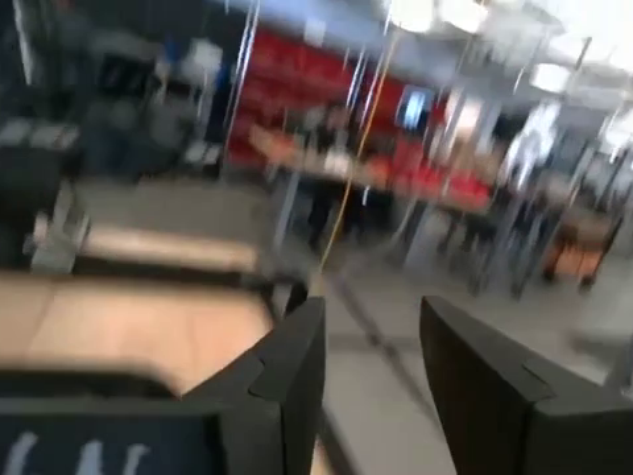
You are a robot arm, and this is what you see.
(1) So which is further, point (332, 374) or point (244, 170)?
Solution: Point (244, 170) is further away.
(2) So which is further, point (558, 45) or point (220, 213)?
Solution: Point (558, 45) is further away.
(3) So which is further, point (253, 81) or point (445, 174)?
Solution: Point (253, 81) is further away.
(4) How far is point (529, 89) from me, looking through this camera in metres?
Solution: It's roughly 4.40 meters from the lens.
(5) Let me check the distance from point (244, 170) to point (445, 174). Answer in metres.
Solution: Straight line: 2.30 meters.
